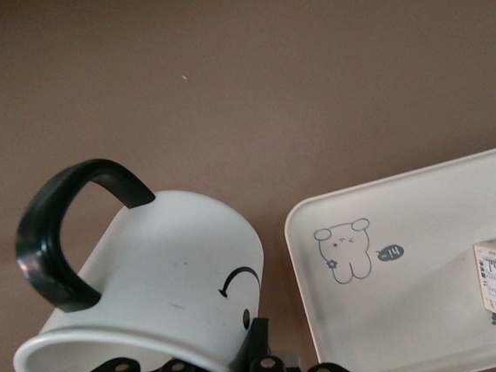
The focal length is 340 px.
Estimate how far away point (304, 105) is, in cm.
35.7
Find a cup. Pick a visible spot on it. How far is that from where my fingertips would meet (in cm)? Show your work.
Where the fingertips would meet: pixel (246, 338), depth ≈ 16.4 cm
Cup: pixel (166, 288), depth ≈ 12.8 cm
Forward = object depth - fingertip depth = 12.8 - 16.4 = -3.6 cm
Right of the fingertips ≈ -2.9 cm
Down from the fingertips ≈ -3.3 cm
Straight-line distance = sqrt(forward^2 + right^2 + down^2) = sqrt((-3.6)^2 + (-2.9)^2 + (-3.3)^2) = 5.7 cm
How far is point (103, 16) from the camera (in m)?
0.360
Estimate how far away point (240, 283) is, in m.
0.151
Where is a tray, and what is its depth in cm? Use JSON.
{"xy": [381, 249], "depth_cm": 35.6}
